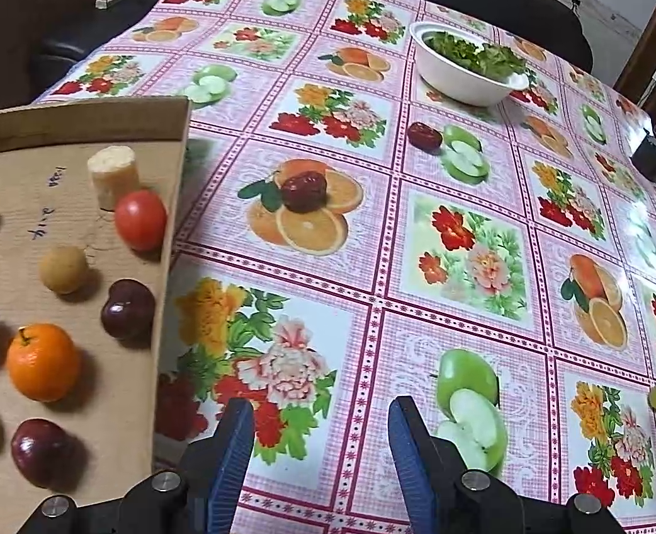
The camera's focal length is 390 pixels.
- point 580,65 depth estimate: 121 centimetres.
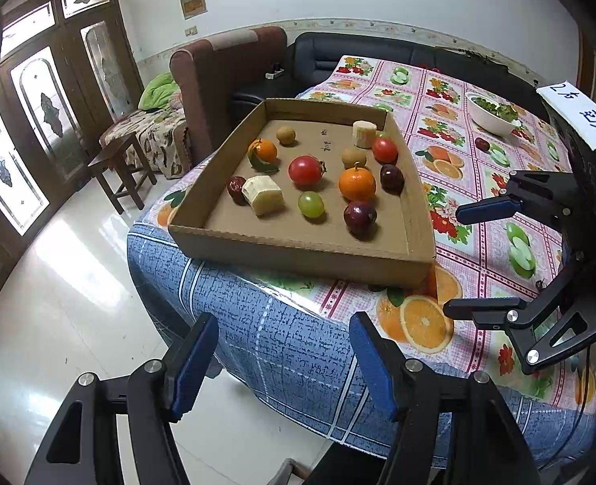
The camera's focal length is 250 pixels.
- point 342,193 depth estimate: 23 centimetres.
